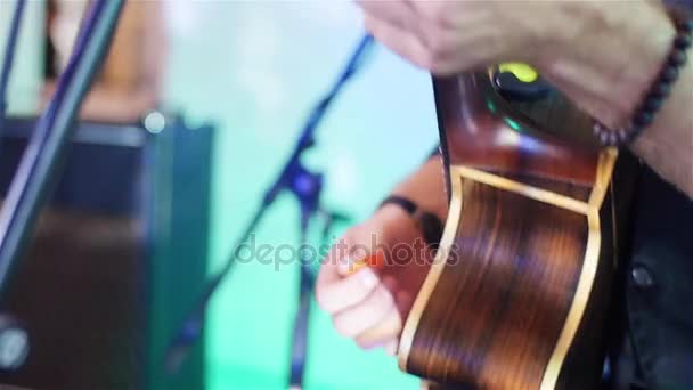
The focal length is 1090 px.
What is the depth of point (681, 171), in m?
0.745
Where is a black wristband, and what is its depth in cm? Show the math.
Position in the image: (420, 218)
Edges: (391, 195), (440, 235)
Apparent size = √((440 − 391)² + (235 − 195)²) = 63 px
Actual size ≈ 5.8 cm
Distance = focal length × actual size / apparent size = 1090 × 5.8 / 63 = 100.3 cm
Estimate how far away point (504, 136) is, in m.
0.861
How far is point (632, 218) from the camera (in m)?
0.853
